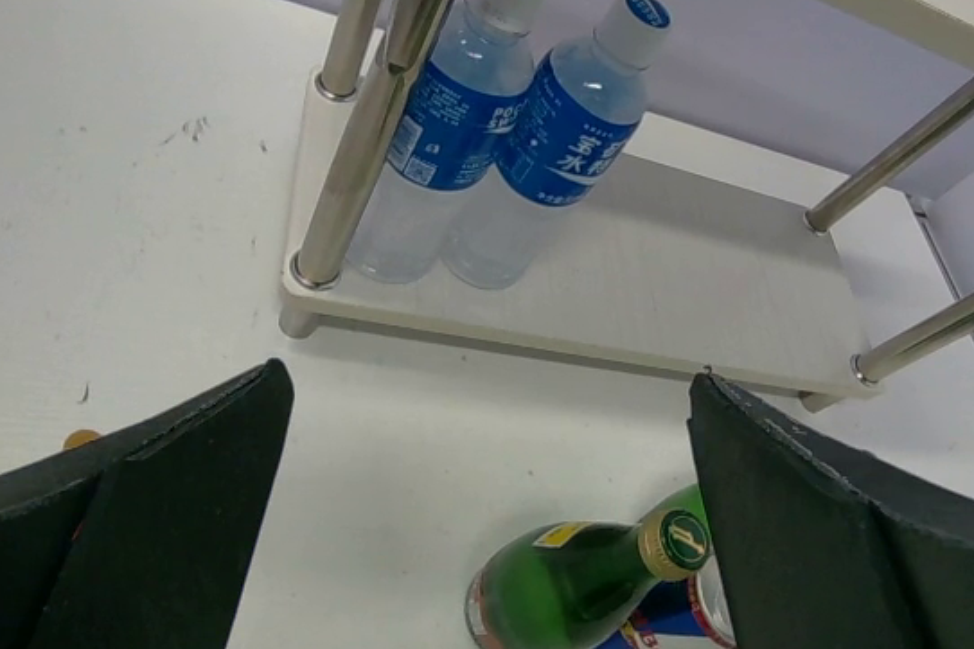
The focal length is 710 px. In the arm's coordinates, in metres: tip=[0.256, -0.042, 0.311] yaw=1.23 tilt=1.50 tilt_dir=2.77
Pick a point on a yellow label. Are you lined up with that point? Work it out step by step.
Yellow label: at (556, 538)
Going straight down, the gripper lands at: (269, 625)
Gap right in the picture ≈ 0.119 m
Gap up in the picture ≈ 0.037 m
Picture right, in the arm's axes = (cos(yaw), sin(yaw)) = (cos(1.23), sin(1.23)) = (0.334, 0.942)
Picture up, in the arm's axes = (-sin(yaw), cos(yaw)) = (-0.942, 0.334)
Move = gap right × picture right + gap up × picture up = 0.119 × (0.334, 0.942) + 0.037 × (-0.942, 0.334) = (0.005, 0.124) m
Target = tip + move = (0.256, -0.042) + (0.005, 0.124) = (0.261, 0.082) m
Length of the move = √(0.005² + 0.124²) = 0.124 m
Lined up (within 0.02 m)? 0.124 ≥ 0.02, so no
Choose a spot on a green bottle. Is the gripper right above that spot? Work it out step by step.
Green bottle: at (566, 583)
Going straight down, the gripper lands at: (269, 625)
Gap right in the picture ≈ 0.120 m
Gap up in the picture ≈ 0.013 m
Picture right, in the arm's axes = (cos(yaw), sin(yaw)) = (cos(1.23), sin(1.23)) = (0.334, 0.942)
Picture up, in the arm's axes = (-sin(yaw), cos(yaw)) = (-0.942, 0.334)
Move = gap right × picture right + gap up × picture up = 0.120 × (0.334, 0.942) + 0.013 × (-0.942, 0.334) = (0.028, 0.117) m
Target = tip + move = (0.256, -0.042) + (0.028, 0.117) = (0.284, 0.075) m
Length of the move = √(0.028² + 0.117²) = 0.120 m
Lined up (within 0.02 m)? 0.120 ≥ 0.02, so no
